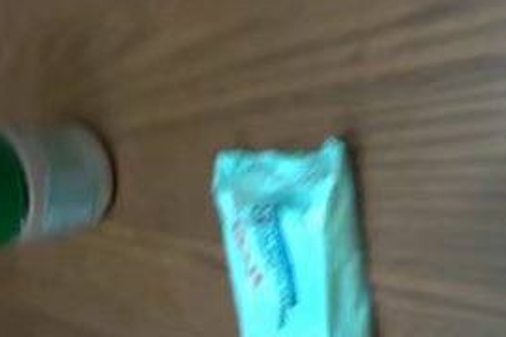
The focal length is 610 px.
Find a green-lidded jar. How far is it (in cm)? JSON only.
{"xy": [14, 186], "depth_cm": 31.3}
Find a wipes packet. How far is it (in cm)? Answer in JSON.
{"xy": [283, 191], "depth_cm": 27.7}
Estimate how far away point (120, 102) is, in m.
0.361
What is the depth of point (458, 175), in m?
0.259
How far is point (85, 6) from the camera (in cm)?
36.8
